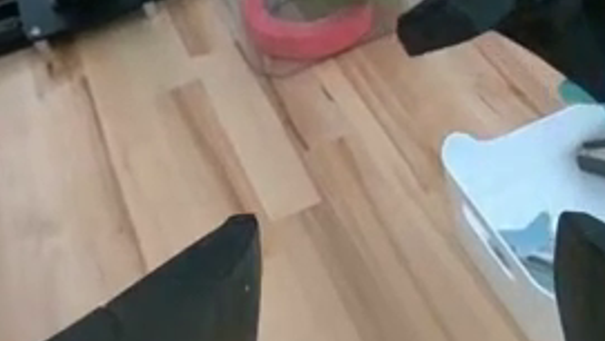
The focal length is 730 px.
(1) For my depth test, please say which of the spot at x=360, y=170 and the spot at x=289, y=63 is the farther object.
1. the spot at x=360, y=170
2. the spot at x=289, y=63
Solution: 2
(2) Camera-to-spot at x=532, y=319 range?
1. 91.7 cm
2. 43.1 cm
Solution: 2
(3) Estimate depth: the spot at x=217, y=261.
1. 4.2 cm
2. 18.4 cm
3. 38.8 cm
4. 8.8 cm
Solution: 4
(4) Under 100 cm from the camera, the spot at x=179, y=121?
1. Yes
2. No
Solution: 1
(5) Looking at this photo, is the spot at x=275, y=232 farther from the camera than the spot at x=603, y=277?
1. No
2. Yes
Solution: 2
